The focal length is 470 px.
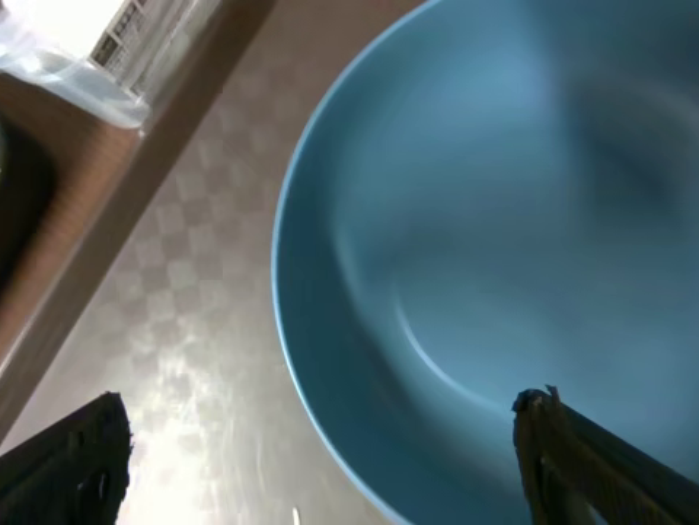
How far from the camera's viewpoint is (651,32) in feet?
0.590

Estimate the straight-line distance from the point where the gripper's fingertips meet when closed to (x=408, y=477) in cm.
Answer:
8.5

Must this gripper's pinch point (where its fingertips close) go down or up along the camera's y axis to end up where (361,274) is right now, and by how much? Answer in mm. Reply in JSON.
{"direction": "up", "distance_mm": 29}

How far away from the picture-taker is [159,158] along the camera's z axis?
0.208 metres

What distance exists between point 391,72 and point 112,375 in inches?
6.88

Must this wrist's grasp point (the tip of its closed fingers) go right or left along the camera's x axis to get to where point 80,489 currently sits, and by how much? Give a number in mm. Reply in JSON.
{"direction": "left", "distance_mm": 38}

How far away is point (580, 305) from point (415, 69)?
11.7 cm

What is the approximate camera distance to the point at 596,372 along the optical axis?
0.659 feet

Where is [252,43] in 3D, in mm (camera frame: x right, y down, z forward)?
(-44, -100, 211)

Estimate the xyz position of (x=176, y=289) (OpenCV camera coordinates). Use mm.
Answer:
(-78, 12, 207)

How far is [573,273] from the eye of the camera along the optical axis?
20.3 cm

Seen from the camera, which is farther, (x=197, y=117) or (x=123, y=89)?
(x=197, y=117)

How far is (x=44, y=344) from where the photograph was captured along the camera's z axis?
0.204 m

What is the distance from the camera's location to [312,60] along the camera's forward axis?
0.210 m

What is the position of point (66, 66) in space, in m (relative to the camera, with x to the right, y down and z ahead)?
(-0.094, -0.065, 0.148)

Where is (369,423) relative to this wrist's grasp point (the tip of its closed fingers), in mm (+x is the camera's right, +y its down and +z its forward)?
(15, 24, 79)

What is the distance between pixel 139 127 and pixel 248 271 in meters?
0.082

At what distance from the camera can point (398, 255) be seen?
0.673ft

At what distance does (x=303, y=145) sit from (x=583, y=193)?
0.397ft

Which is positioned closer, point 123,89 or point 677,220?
point 123,89

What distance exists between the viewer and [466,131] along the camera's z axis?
20.5 centimetres

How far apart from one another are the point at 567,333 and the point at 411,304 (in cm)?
6.4

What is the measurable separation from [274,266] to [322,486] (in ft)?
0.342

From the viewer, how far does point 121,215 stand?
20.7cm
